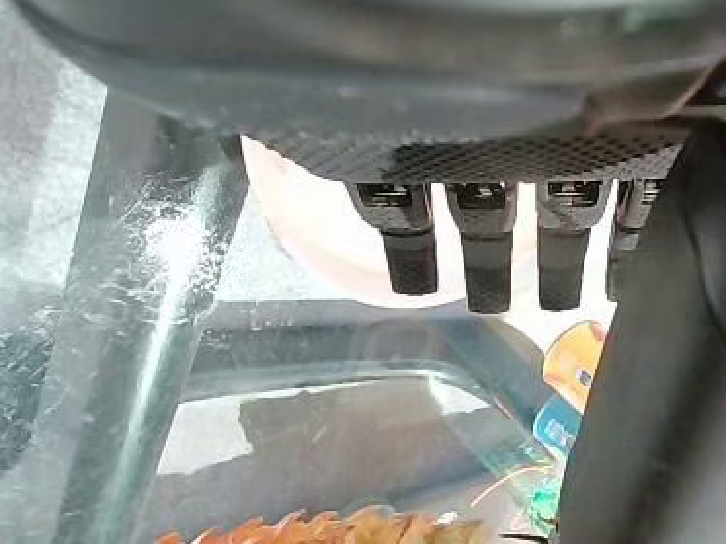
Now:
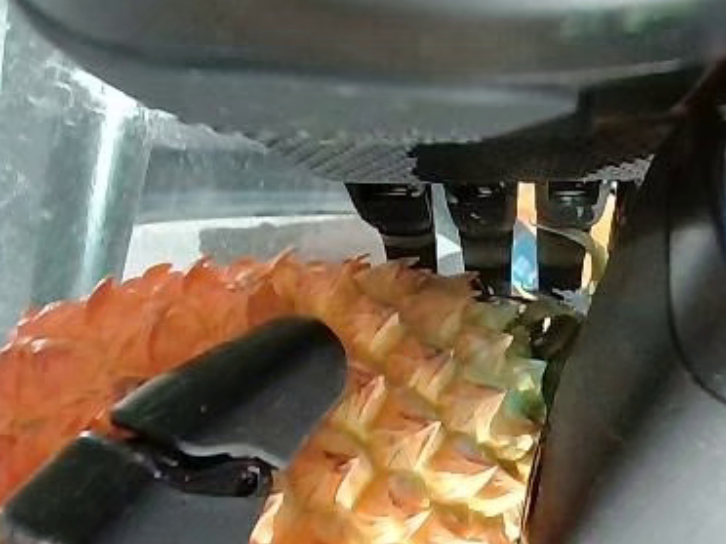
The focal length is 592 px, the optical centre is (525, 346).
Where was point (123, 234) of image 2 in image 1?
[162, 430]
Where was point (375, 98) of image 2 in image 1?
on the gripper
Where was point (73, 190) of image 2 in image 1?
[117, 393]
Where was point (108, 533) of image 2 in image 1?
out of view
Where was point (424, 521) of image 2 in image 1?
out of view
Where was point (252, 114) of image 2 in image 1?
on the gripper
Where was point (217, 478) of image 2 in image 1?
out of view
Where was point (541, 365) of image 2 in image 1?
out of view
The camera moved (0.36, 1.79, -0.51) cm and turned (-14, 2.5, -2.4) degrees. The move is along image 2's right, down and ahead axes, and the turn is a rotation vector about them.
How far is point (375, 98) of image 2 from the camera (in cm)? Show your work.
Same point in image 1: it moves with the camera, so can't triangulate
Depth ≈ 6.8 cm
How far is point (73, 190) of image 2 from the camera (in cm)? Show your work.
Same point in image 1: (117, 393)
Lens distortion: small
With the camera's turn undone = (117, 393) rotated by (14, -2.5, 2.4) degrees = (73, 228)
Disparity in y = 228 − 190 = 38 px
Pixels from centre = 228 − 346 = -118 px
Depth = (focal length × move down − pixels from centre × move ahead) / disparity = (592 × 1.79 − (-118) × (-0.51)) / 38 = (1059.68 − 60.18) / 38 = 999.5 / 38 = 26.3 cm
